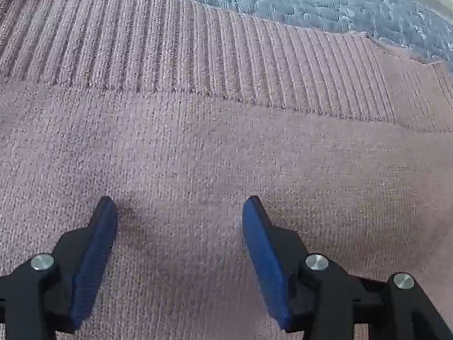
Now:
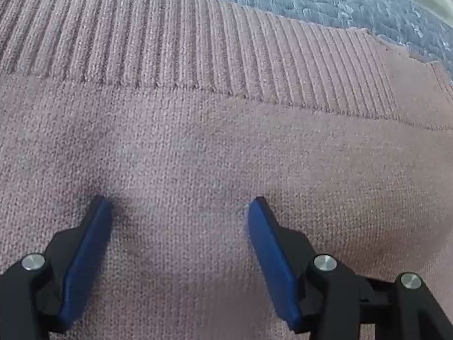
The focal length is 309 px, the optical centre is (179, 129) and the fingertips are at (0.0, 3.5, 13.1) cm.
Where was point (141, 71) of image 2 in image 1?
[141, 77]
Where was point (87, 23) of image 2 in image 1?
[92, 34]
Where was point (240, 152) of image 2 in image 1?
[235, 150]
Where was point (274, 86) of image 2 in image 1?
[268, 90]
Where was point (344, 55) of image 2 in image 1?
[339, 59]
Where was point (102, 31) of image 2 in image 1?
[106, 40]
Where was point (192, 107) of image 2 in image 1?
[189, 108]
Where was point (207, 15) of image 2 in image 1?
[204, 24]
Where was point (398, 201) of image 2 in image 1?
[389, 202]
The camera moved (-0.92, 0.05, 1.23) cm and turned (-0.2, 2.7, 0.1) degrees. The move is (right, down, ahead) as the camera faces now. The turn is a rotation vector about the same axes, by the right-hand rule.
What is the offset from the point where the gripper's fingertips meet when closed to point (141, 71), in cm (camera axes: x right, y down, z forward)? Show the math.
In image 1: (141, 77)
Lens distortion: small
Without the rotation = (141, 77) rotated by (0.2, -2.7, -0.1) degrees = (126, 76)
Shift in x = 126 - 141 = -15 px
Pixels from centre = 126 - 179 = -53 px
Depth = (focal length × move right - pixels from centre × move ahead) / shift = (309 × (-0.92) - (-53) × 1.23) / (-15) = (-284.28 - (-65.19)) / (-15) = -219.09 / (-15) = 14.6 cm
Right of the camera = (x - centre x) × depth / focal length = (141 - 179) × 14.6 / 309 = -1.8 cm
Down from the camera = (y - centre y) × depth / focal length = (71 - 129) × 14.6 / 309 = -2.7 cm
Offset = (right, down, depth) - fingertips = (-1.8, -2.7, 14.6) - (0.0, 3.5, 13.1) = (-1.8, -6.2, 1.5) cm
Is that point where the fingertips would close? no
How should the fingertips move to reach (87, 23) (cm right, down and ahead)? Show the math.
In image 1: (92, 34)
Lens distortion: too large to triangulate
Estimated depth ≈ 14.2 cm
Right of the camera ≈ -4.6 cm
Down from the camera ≈ -5.3 cm
Offset = (right, down, depth) - fingertips = (-4.6, -5.3, 14.2) - (0.0, 3.5, 13.1) = (-4.6, -8.8, 1.1) cm
Is that point where the fingertips would close? no
